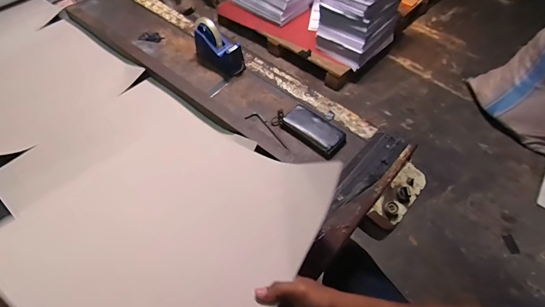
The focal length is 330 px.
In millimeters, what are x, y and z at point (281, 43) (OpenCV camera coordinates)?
(58, -740, 2221)

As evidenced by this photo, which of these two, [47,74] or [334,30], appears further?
[334,30]

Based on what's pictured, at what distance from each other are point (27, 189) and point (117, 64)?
454 mm

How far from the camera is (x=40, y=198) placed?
0.648 meters

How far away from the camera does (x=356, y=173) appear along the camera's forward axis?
0.733 metres

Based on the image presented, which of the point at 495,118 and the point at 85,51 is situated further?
the point at 495,118

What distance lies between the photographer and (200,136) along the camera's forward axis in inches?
30.77

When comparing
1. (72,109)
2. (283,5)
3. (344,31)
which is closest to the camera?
(72,109)

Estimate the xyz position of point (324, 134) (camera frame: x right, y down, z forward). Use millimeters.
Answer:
(127, -46, 796)

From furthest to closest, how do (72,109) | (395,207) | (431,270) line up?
(431,270), (72,109), (395,207)

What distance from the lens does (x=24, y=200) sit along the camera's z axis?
0.642m

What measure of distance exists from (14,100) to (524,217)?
2.062 m

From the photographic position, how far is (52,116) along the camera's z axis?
86.8 cm

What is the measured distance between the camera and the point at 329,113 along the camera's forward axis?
869mm

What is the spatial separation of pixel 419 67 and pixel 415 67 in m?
0.027

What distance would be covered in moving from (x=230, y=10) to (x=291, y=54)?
2.342 ft

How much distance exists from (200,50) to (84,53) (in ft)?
1.197

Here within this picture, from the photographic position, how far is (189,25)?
1.081 metres

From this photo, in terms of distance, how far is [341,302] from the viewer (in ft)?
1.454

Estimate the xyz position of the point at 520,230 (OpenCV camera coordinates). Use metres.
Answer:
(1.147, 0.355, 1.518)

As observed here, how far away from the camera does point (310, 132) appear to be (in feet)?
2.643

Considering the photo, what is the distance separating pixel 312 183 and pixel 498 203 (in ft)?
4.934

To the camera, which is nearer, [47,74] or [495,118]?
[47,74]
